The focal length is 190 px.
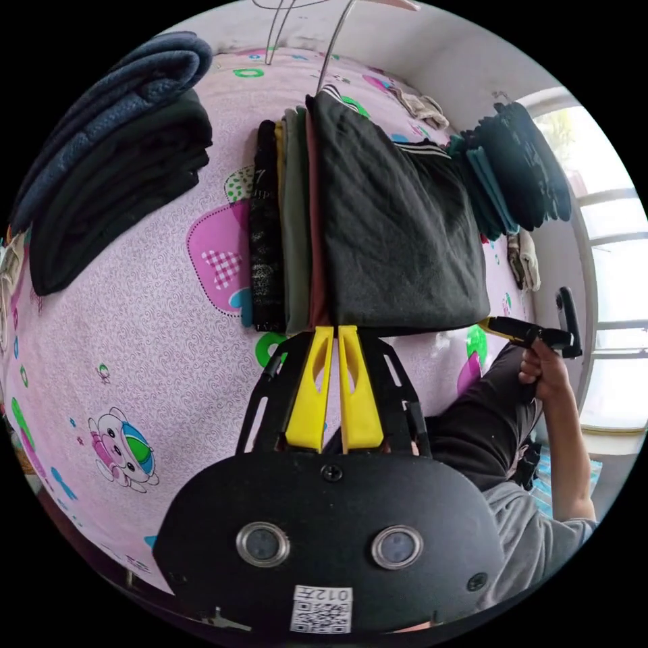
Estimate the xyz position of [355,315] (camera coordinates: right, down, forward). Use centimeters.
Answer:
(2.5, -1.2, 16.2)

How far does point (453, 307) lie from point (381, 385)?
18.1cm

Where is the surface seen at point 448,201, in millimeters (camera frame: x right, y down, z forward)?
(203, -212, 233)

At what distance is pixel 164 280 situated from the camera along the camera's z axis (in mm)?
168

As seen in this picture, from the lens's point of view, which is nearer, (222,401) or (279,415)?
(279,415)

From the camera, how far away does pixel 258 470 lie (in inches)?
1.81

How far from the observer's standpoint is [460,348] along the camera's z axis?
37.8 centimetres

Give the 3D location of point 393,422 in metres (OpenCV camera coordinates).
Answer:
(0.026, 0.036, 0.066)

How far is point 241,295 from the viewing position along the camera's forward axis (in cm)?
20.6

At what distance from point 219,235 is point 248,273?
6.2 centimetres

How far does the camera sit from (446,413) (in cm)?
33.2

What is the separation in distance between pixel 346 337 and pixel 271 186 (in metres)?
0.22

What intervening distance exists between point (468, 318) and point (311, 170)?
0.907 feet

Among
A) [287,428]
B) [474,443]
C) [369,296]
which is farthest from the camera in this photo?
[474,443]

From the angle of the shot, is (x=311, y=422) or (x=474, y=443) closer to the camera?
(x=311, y=422)

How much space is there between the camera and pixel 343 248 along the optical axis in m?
0.16

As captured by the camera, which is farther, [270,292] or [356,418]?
[270,292]

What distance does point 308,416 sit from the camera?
70 mm

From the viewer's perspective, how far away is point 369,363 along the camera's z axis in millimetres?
92

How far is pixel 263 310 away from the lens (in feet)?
0.65

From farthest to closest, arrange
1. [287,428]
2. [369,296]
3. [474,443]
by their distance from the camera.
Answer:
[474,443] → [369,296] → [287,428]

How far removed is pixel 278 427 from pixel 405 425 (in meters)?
0.05

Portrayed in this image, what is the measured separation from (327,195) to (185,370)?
241 mm
